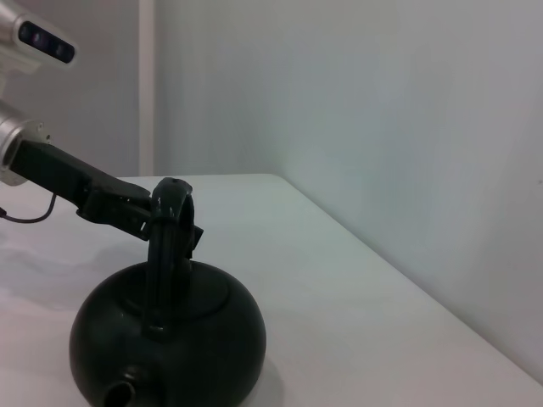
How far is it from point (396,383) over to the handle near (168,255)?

220 millimetres

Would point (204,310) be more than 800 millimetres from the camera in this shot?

no

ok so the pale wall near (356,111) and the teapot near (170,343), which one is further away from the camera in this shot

the pale wall

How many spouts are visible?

One

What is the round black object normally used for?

Heating or pouring hot drinks

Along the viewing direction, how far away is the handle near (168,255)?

319 millimetres

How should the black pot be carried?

Upright, by its handle

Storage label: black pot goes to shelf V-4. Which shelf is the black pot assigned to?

The black pot is assigned to shelf V-4.

